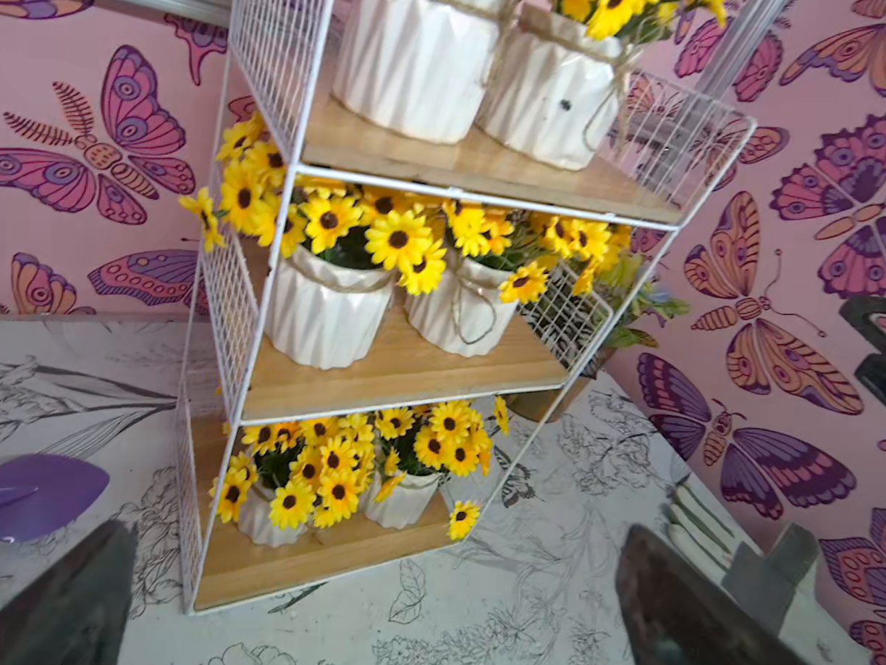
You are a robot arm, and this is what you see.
Report the distance the sunflower pot at (421, 35) lies ahead of the fingertips along the gripper's heading. (Unit: centimeters) Tell me briefly.
=> 21.3 cm more.
In the gripper frame, how far must I translate up or down so I'm aligned with the rack at (276, 38), in centimeters? Tell me briefly.
=> 7.6 cm up in the tool frame.
Is the rack at (276, 38) further left than the gripper is?
=> yes
In the approach direction, what's the distance between the fingertips and the rack at (276, 38), in centimeters? Tell me briefly.
=> The rack at (276, 38): 22.3 cm.
how much up/down does the arm need to go, in the gripper's own frame, to face the sunflower pot at (421, 35) straight on
(Unit: centimeters) Answer in a sentence.
=> I'd say 7.8 cm up.
Should the TCP slide left or right to align with the sunflower pot at (421, 35)? Tell me briefly.
=> Right, as far as I can tell.
